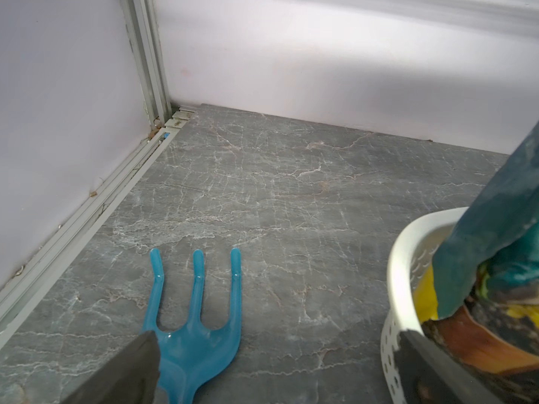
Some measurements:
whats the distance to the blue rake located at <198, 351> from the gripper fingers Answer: 0.108 m.
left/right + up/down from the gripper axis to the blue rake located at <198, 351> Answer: Left: 0.053 m; down: 0.079 m.
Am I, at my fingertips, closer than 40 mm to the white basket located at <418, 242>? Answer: No.
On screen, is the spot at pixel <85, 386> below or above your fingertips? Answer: Below.
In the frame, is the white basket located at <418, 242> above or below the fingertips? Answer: Above.
